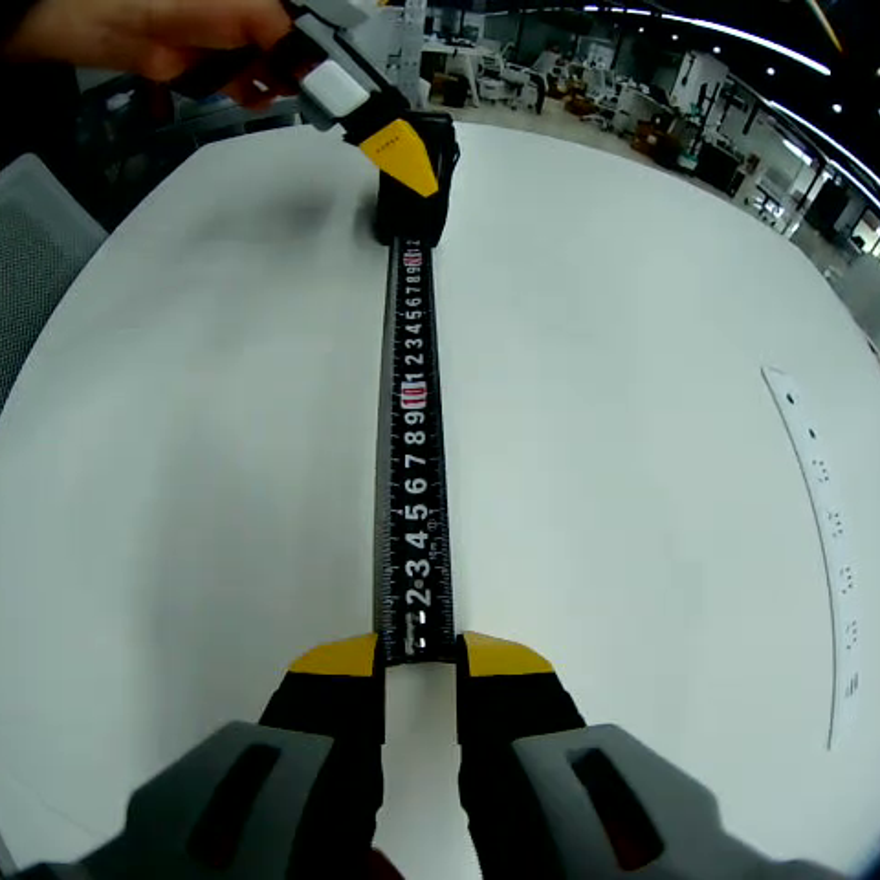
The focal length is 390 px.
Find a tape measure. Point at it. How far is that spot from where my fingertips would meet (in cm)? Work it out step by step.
Where the fingertips would meet: at (439, 630), depth ≈ 12.5 cm
Tape measure: at (413, 572), depth ≈ 12.1 cm
Ahead = object depth - fingertip depth = 12.1 - 12.5 = -0.4 cm
Right of the fingertips ≈ -0.9 cm
Down from the fingertips ≈ -2.3 cm
Total distance = √(ahead² + right² + down²) = √((-0.4)² + (-0.9)² + (-2.3)²) = 2.5 cm
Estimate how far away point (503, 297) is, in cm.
21.1
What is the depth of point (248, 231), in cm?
23.3
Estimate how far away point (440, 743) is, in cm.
11.1
